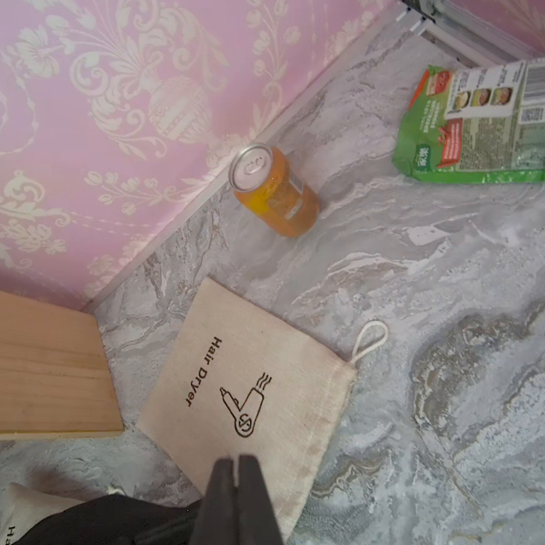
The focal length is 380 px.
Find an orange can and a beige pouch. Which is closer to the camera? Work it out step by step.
Orange can: pixel (269, 186), depth: about 37.7 cm
Beige pouch: pixel (254, 386), depth: about 44.1 cm
Comparison: 37.7 < 44.1
Closer to the camera: orange can
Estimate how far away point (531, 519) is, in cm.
28.0
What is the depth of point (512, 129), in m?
0.341
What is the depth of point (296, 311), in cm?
44.0
